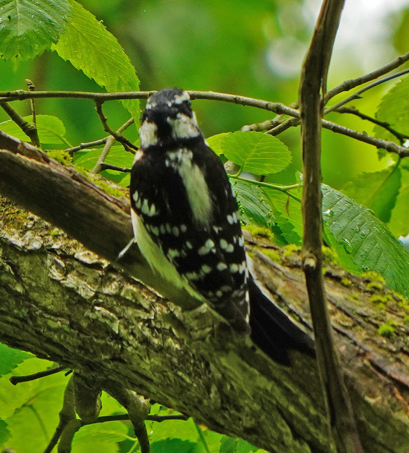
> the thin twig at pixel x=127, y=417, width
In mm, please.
Approximately 3 millimeters.
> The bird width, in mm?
Approximately 56 millimeters.
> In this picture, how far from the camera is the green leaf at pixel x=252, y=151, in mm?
Approximately 384 millimeters.
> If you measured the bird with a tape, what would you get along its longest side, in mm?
Approximately 137 millimeters.
